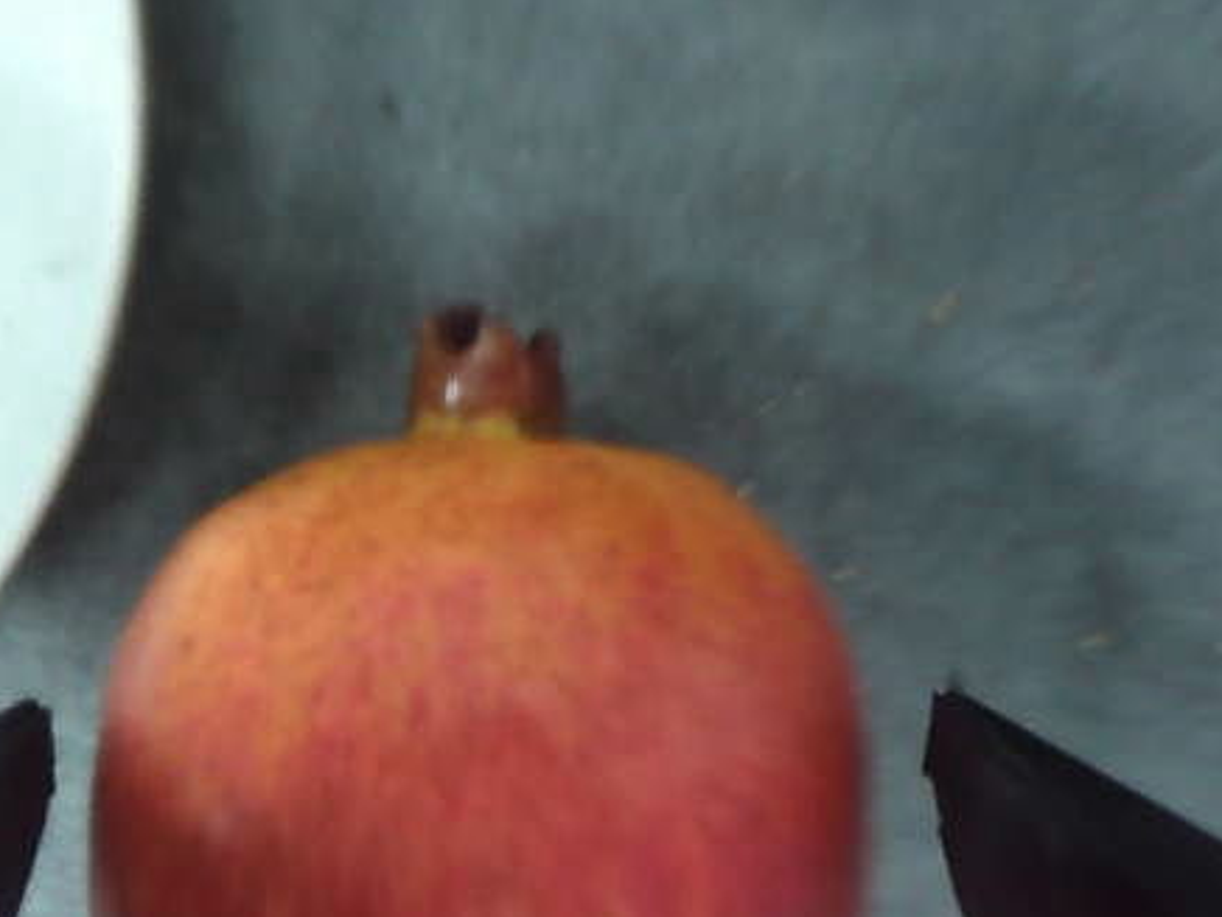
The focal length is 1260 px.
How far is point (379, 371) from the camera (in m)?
0.164
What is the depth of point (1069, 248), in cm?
15.6
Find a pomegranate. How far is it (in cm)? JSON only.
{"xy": [477, 775], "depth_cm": 9.5}
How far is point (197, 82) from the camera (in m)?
0.165
